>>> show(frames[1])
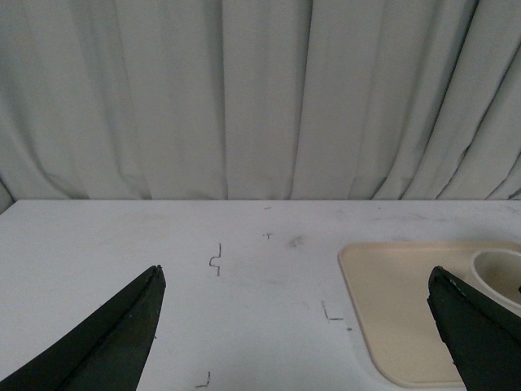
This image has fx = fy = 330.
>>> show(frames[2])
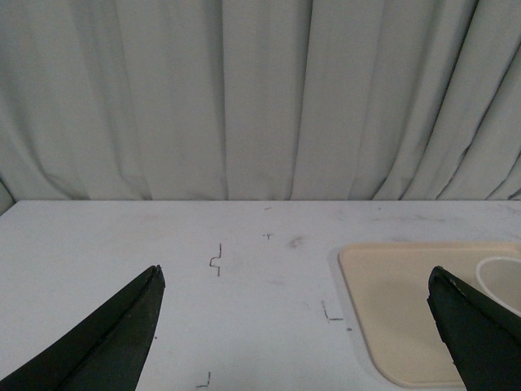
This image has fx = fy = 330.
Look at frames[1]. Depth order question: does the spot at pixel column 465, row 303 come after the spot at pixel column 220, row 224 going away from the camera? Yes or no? no
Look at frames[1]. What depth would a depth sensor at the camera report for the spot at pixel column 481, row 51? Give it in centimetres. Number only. 45.7
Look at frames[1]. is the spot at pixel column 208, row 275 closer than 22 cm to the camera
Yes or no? no
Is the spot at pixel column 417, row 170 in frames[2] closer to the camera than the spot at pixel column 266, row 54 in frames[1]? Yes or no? no
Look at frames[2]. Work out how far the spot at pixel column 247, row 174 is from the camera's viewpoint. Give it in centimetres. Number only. 58.3
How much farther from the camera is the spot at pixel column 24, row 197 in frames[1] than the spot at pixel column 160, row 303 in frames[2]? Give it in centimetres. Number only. 51.6
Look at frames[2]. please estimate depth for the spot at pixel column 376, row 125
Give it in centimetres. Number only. 53.4
